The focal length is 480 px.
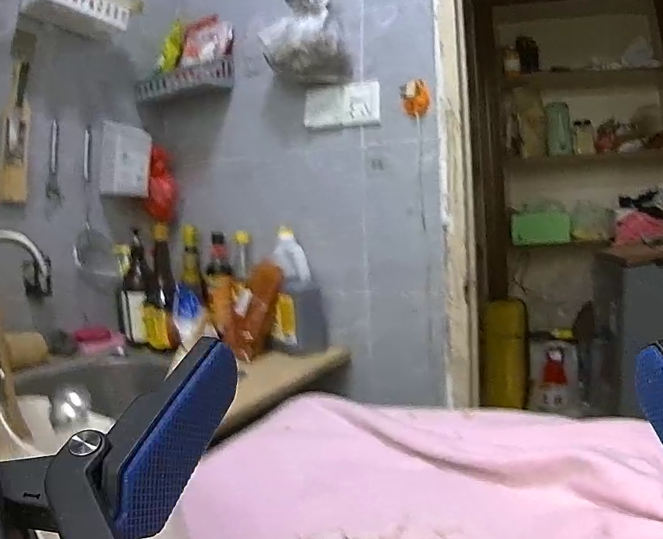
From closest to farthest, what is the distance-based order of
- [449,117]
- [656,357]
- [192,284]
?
[656,357], [449,117], [192,284]

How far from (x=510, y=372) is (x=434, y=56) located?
135.2cm

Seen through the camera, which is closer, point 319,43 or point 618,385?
point 319,43

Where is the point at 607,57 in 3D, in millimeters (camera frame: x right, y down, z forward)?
(1249, -966, 1790)

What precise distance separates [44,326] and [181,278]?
36.5 centimetres

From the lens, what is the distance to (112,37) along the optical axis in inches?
39.76

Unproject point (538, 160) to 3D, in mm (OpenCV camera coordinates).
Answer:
(903, -470, 1933)

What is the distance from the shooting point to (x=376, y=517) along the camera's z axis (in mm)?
394

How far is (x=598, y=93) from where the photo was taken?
1845 mm

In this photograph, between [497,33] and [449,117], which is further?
[497,33]

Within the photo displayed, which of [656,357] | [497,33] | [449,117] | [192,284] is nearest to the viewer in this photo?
[656,357]

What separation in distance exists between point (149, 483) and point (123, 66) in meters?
1.22

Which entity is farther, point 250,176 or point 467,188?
point 250,176

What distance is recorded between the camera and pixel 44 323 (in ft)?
2.98

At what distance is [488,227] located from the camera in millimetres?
1947

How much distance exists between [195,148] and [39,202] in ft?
1.41

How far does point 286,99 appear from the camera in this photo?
1.03m

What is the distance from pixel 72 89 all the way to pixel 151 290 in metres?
0.49

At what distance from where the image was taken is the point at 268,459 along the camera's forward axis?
0.51 m

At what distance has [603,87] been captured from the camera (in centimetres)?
182.9

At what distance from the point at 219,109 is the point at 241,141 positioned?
0.11m

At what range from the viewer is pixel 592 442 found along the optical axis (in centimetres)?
42.0

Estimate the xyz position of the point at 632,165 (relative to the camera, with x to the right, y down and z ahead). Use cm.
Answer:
(132.9, -43.9, 179.5)
